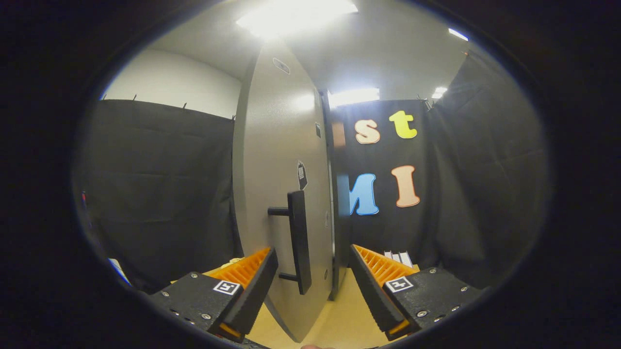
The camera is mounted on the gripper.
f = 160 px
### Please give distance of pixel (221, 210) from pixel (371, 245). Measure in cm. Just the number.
116.0

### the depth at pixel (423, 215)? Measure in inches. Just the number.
32.0

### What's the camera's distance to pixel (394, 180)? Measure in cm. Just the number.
93.6

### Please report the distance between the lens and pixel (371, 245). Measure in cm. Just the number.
94.1

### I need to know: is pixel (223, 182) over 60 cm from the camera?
Yes.

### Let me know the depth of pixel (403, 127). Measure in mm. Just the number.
935

